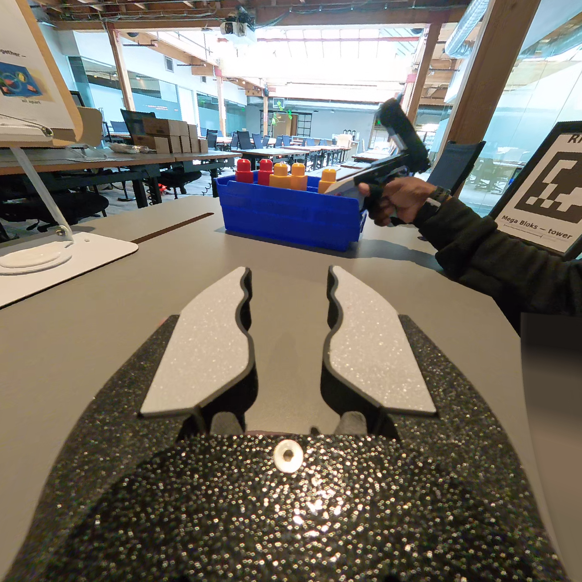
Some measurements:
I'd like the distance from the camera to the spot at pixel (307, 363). 0.233 m
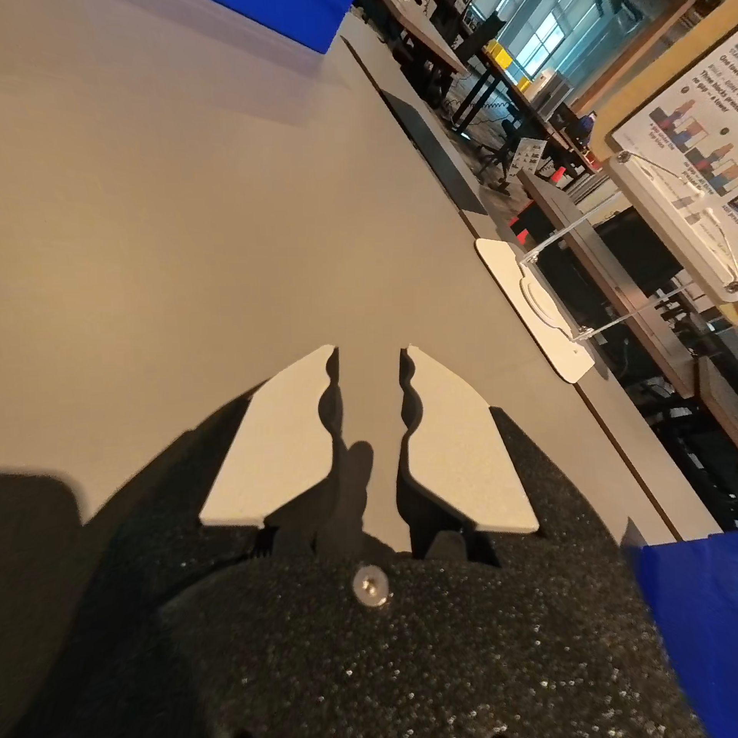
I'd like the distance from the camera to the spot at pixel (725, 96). 0.328 m
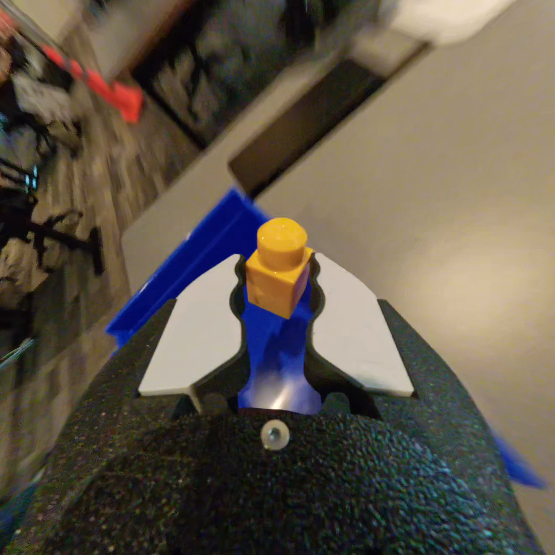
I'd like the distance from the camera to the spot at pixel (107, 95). 2.285 m
